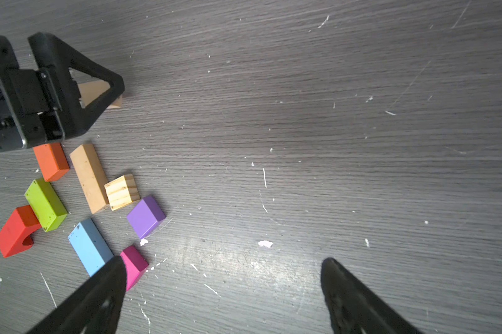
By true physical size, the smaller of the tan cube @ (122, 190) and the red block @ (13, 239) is the tan cube.
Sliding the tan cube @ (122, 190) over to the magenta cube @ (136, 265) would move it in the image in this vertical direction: down.
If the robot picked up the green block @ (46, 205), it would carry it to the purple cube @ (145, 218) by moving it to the right in the frame.
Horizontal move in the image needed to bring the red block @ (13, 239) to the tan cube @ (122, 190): right.
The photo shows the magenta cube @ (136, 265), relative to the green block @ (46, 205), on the right.
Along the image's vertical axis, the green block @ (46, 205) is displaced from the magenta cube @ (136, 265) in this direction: up.
